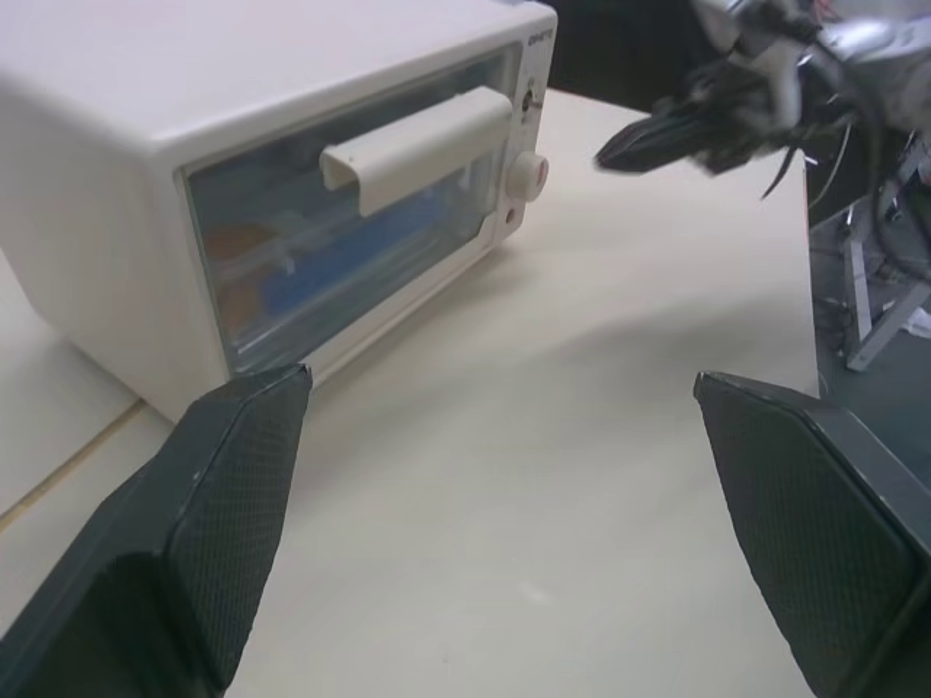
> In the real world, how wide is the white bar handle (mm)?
32 mm
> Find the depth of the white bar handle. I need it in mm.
249 mm
